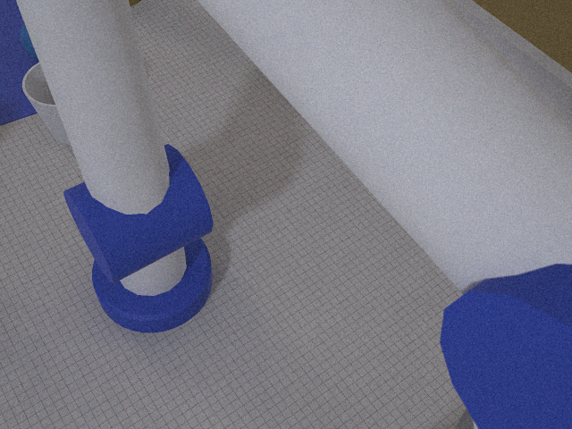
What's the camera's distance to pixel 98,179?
507 millimetres
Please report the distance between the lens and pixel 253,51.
250 millimetres
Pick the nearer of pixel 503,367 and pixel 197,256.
pixel 503,367
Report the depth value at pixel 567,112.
720 millimetres
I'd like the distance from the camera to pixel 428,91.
214 millimetres
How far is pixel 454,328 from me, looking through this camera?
235 millimetres
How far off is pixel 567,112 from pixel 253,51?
578 millimetres
